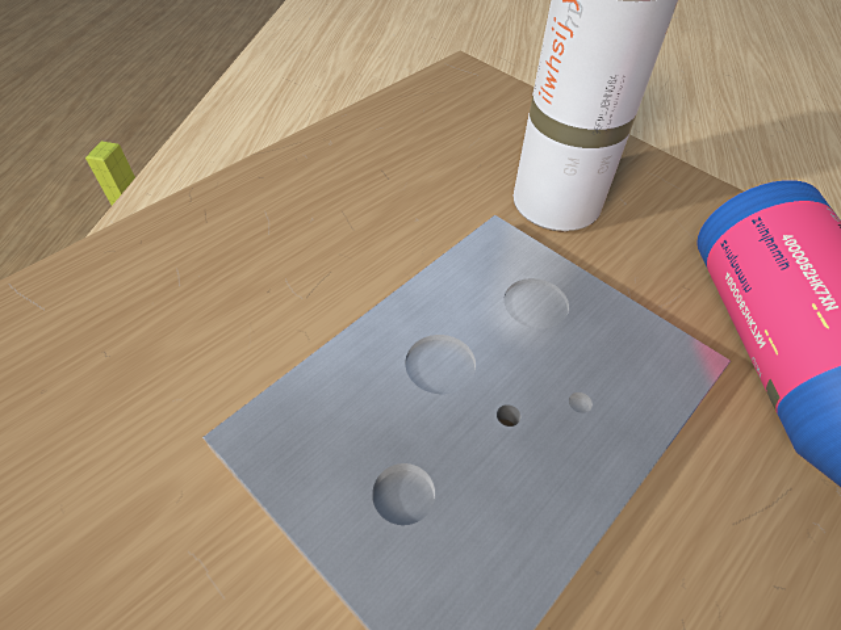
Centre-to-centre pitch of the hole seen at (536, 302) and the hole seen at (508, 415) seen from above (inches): 2.6
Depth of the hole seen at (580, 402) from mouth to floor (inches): 0.2
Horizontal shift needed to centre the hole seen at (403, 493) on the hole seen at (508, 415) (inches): 2.2
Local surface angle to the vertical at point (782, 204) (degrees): 72
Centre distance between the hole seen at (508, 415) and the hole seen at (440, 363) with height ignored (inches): 1.5
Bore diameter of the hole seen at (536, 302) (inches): 1.3
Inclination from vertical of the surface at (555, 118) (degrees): 0
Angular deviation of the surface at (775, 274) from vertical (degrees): 40
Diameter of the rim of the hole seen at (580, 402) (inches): 0.4
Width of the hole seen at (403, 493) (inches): 1.0
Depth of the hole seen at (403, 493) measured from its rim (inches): 0.3
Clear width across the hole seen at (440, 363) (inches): 1.3
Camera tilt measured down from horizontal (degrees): 52
